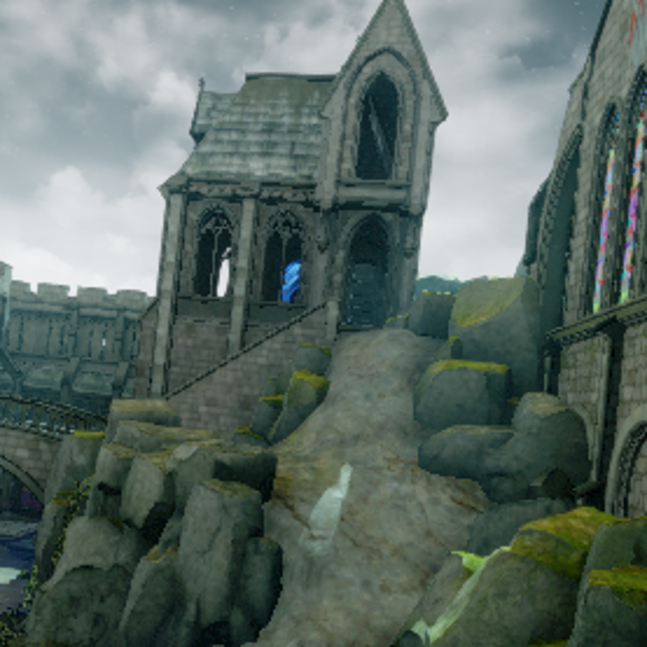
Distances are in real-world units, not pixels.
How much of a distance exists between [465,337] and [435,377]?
2.64 meters

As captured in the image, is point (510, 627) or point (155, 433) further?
point (155, 433)

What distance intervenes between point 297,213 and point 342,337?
7.06 meters

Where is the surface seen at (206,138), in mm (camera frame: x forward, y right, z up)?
(35991, -5736, 8665)

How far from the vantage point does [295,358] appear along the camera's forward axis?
1182 inches

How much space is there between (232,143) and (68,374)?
20.9 meters

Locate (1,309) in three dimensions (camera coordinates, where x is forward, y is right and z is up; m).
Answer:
(47.53, -21.64, 1.01)

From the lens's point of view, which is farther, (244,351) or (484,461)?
(244,351)

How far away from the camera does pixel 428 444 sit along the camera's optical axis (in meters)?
22.9

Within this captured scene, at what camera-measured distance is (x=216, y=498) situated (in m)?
17.7

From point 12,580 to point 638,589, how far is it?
27259mm

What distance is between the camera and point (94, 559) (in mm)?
19972

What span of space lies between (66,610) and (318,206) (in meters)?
20.5

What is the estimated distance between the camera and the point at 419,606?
1639 centimetres

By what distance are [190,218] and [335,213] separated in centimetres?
662

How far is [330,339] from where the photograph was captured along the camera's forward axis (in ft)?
102

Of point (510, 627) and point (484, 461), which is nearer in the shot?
point (510, 627)

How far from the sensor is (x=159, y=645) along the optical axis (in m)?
17.2

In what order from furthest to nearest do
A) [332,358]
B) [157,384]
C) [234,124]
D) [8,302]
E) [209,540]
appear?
[8,302] → [234,124] → [157,384] → [332,358] → [209,540]

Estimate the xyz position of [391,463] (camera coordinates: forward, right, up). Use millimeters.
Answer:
(22994, 1921, -4290)

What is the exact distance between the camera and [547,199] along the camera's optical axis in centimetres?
3136

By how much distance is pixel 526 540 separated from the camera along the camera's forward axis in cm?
1481

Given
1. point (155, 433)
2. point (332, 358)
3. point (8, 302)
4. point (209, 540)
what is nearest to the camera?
point (209, 540)
